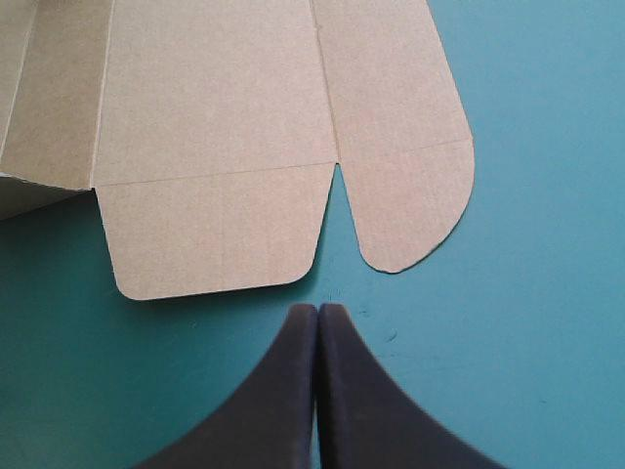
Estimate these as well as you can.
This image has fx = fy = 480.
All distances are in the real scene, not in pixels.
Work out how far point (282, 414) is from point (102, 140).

around 378mm

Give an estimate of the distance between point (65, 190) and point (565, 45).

around 406mm

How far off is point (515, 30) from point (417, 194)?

around 181mm

